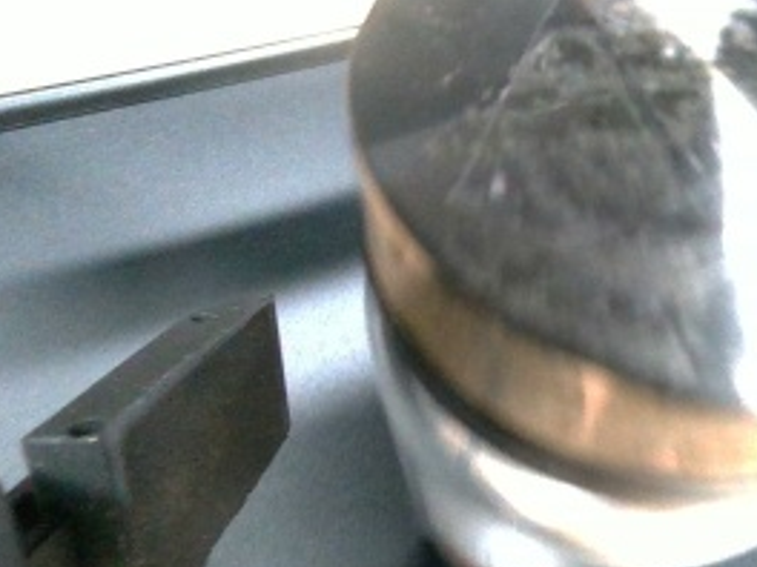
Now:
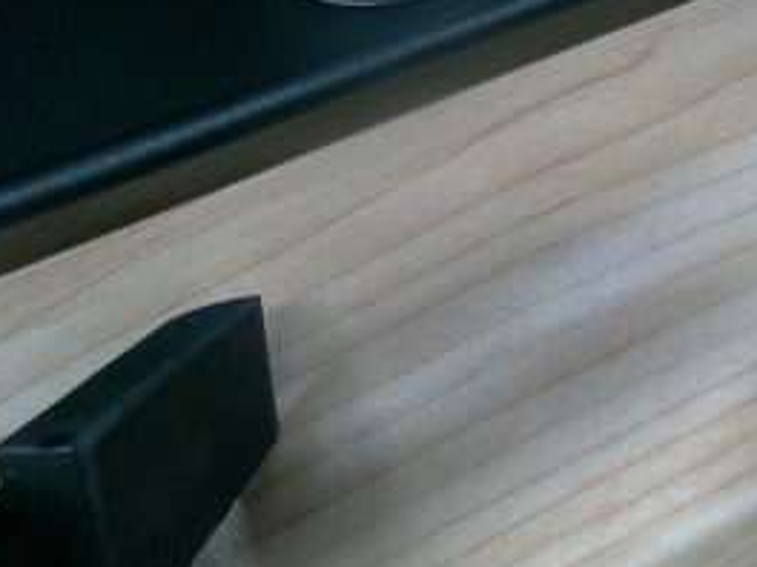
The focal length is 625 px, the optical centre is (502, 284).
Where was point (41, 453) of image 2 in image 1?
on the gripper
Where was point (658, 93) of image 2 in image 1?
out of view
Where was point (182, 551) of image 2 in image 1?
on the gripper
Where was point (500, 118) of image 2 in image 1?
out of view
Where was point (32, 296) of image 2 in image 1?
out of view
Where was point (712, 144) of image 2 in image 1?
out of view
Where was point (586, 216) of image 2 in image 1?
out of view
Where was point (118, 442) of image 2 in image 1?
on the gripper
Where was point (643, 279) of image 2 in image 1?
out of view
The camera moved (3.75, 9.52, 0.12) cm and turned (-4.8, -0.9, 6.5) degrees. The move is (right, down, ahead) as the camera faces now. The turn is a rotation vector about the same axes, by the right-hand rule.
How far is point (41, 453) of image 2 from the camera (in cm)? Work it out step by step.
Same point in image 1: it moves with the camera, so can't triangulate
Depth by eye ~ 4.6 cm
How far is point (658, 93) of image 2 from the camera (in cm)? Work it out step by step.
Same point in image 1: out of view, so can't triangulate
Depth by eye ~ 10.4 cm
